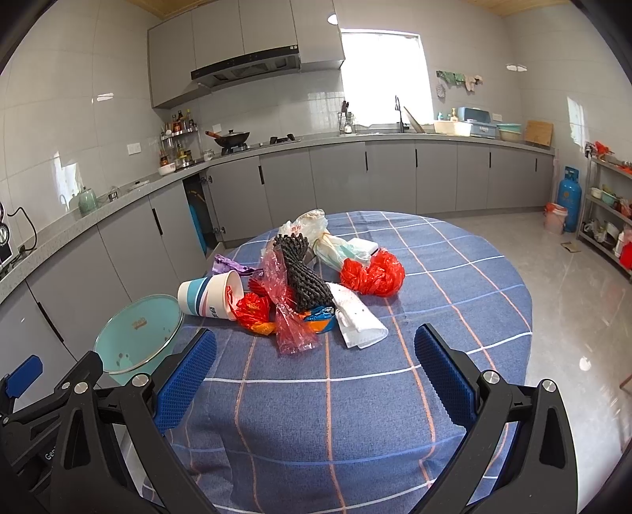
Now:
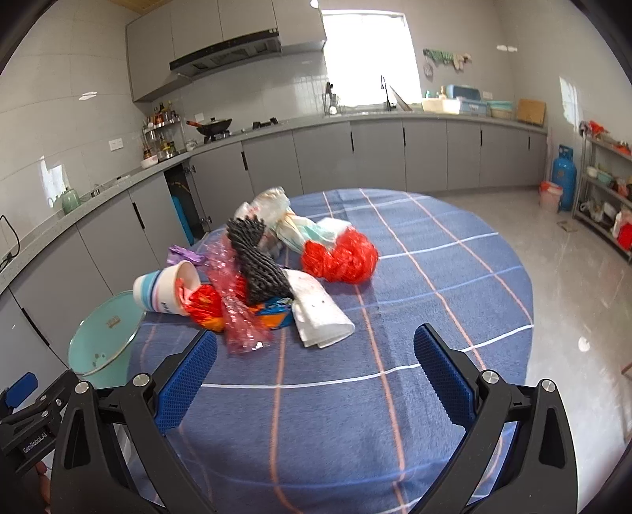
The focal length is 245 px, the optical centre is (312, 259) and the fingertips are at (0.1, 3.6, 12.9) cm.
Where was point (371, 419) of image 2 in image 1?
[407, 402]
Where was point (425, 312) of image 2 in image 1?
[443, 320]
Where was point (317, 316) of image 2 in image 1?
[359, 321]
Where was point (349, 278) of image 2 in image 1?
[381, 292]
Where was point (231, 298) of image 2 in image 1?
[284, 305]
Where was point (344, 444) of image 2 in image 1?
[387, 422]
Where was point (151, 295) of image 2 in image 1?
[198, 300]
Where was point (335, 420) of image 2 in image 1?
[379, 404]
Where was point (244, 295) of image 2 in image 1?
[296, 303]
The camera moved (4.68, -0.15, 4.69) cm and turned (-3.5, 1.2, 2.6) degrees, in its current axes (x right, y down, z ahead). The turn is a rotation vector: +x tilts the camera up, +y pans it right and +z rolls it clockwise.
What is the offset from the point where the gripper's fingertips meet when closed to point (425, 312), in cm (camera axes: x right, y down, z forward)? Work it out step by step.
Match in image 1: (443, 320)
Lens distortion: too large to triangulate
Depth by eye ≈ 23.9 cm
Right of the camera ≈ 12.1 cm
Down from the camera ≈ 5.6 cm
From the fingertips = (right, down, depth) - fingertips = (12.1, 5.6, 23.9) - (0.1, 3.6, 12.9) = (12.0, 2.0, 11.0) cm
Between the fingers? no
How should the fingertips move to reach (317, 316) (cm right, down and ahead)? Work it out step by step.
Match in image 1: (359, 321)
Lens distortion: too large to triangulate
Depth by eye ≈ 23.0 cm
Right of the camera = (x - centre x) * depth / focal length = (317 - 312) * 23.0 / 245 = 0.5 cm
Down from the camera = (y - centre y) * depth / focal length = (316 - 259) * 23.0 / 245 = 5.4 cm
From the fingertips = (right, down, depth) - fingertips = (0.5, 5.4, 23.0) - (0.1, 3.6, 12.9) = (0.4, 1.8, 10.1) cm
Between the fingers? no
